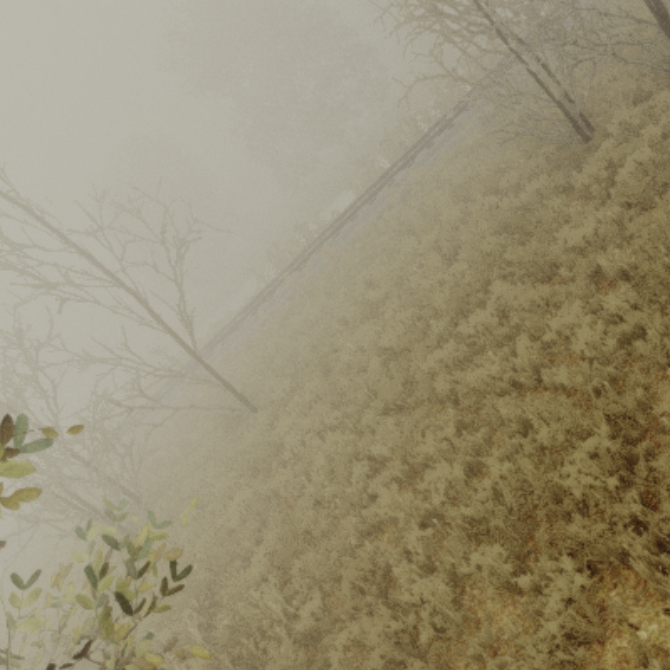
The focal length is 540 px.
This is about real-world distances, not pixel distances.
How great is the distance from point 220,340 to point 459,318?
16.1 m

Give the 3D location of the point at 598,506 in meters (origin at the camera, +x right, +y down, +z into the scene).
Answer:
(2.30, 1.47, 5.06)

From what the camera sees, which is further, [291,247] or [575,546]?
[291,247]

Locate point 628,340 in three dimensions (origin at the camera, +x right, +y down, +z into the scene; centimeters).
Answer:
(344, 2, 660)

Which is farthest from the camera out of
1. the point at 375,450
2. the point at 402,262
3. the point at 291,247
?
the point at 291,247

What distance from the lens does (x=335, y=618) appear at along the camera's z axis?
730 cm

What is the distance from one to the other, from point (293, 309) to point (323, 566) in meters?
13.5

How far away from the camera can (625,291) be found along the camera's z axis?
6.93 m

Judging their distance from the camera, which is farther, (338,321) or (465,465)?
(338,321)

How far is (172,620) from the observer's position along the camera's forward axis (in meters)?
9.40

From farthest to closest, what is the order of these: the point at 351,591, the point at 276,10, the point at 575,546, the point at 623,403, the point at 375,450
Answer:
the point at 276,10 → the point at 375,450 → the point at 351,591 → the point at 623,403 → the point at 575,546

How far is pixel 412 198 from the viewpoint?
18058 mm

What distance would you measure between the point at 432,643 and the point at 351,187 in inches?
923

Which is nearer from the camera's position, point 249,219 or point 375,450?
point 375,450

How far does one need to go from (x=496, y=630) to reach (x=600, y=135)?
8650mm

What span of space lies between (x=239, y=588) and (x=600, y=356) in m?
6.11

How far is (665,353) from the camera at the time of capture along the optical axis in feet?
19.9

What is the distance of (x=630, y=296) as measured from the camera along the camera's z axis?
631 cm

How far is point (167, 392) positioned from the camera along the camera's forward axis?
25210mm
